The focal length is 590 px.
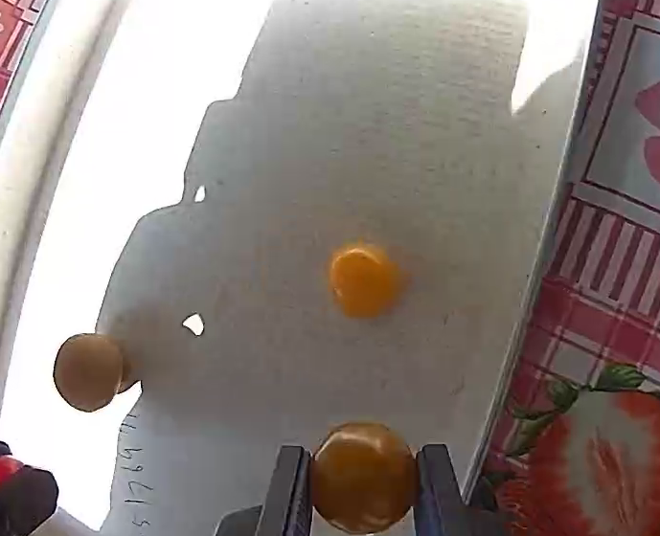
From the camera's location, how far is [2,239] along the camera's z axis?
22.8 centimetres

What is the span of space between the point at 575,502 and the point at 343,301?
0.092 m

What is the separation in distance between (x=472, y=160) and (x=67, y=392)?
0.157 meters

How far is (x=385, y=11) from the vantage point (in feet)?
0.637

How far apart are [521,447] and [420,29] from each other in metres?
0.140

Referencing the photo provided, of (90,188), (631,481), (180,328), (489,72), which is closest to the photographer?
(631,481)

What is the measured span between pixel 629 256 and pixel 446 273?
56mm

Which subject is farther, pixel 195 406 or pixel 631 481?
pixel 195 406

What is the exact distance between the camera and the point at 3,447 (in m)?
0.177

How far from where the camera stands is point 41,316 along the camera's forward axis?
0.745 ft

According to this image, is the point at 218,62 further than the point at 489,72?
Yes

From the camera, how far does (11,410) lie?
22.7 centimetres

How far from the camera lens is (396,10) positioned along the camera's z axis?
0.193 metres

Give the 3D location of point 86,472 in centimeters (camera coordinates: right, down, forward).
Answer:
(-9.7, 7.8, 20.8)

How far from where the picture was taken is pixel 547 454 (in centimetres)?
16.0

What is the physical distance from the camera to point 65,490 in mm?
212

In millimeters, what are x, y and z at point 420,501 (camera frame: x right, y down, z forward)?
(17, 44, 104)
